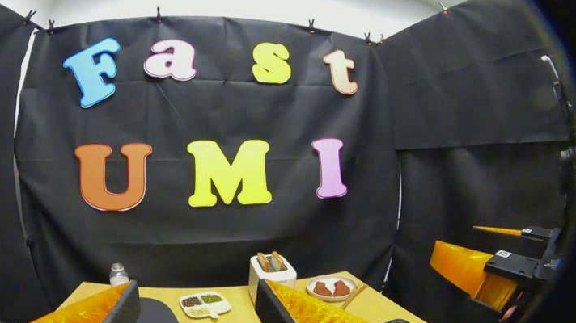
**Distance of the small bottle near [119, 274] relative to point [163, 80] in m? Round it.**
0.83 m

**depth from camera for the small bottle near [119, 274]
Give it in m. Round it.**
0.54 m

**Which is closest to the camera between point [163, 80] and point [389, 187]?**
point [163, 80]

